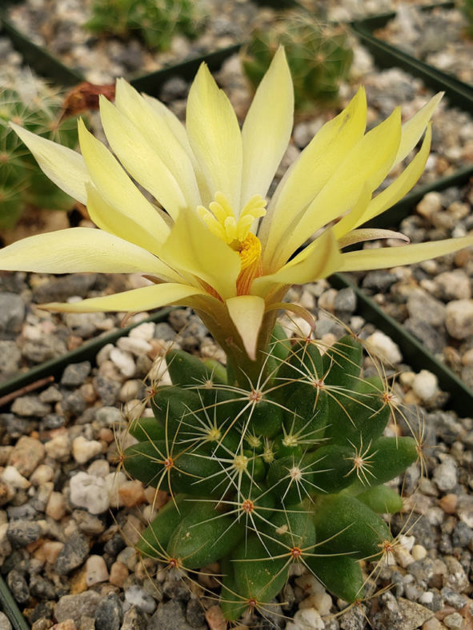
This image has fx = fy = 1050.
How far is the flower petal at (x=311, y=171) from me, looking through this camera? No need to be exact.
The camera is 0.14 m from the flower petal at (x=311, y=171).

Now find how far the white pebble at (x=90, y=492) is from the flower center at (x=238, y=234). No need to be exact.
The distance is about 0.06 m.

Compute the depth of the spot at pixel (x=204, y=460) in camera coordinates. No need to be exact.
Roughly 0.15 m.

